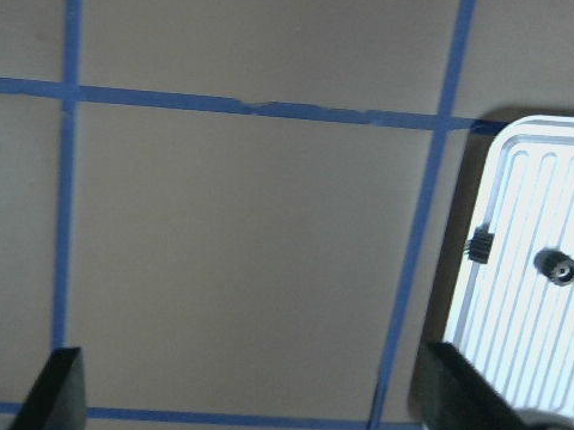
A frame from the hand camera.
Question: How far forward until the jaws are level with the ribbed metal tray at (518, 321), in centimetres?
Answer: 23.4 centimetres

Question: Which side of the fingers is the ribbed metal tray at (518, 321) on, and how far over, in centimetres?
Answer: right: 21.2 centimetres

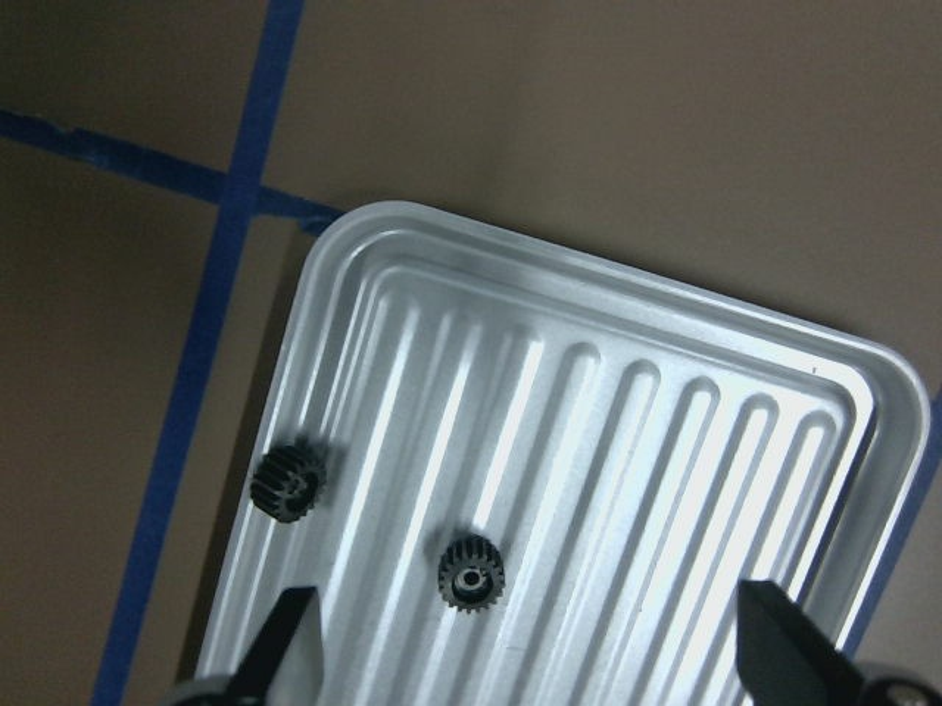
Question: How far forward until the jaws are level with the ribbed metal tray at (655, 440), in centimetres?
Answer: 6.7 centimetres

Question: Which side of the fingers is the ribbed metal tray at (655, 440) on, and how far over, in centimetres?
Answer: right: 4.8 centimetres

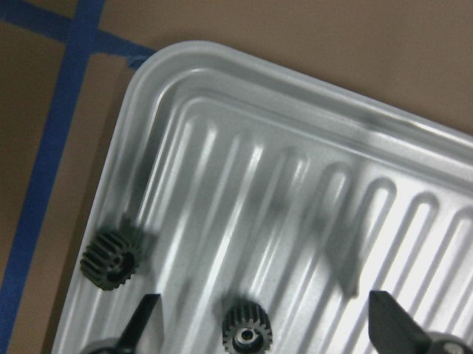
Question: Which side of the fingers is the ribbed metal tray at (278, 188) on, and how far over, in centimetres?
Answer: right: 0.5 centimetres

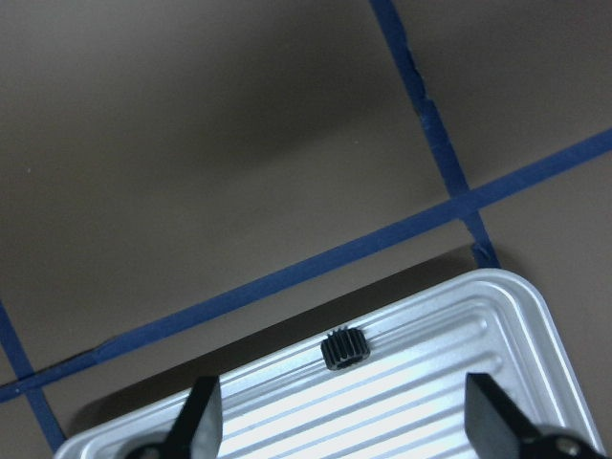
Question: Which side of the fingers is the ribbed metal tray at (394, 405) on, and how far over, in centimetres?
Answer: right: 3.1 centimetres

